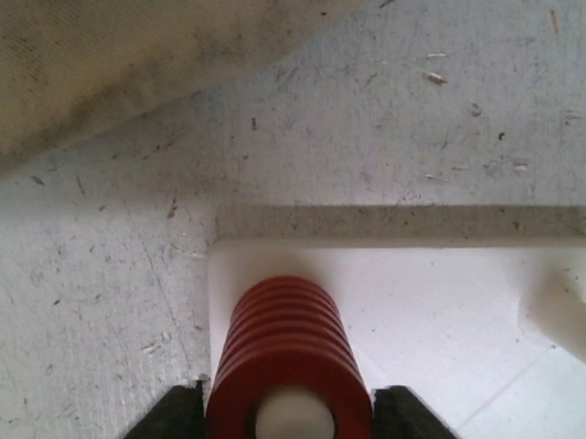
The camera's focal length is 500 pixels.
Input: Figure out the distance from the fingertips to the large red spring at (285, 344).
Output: 1.6 cm
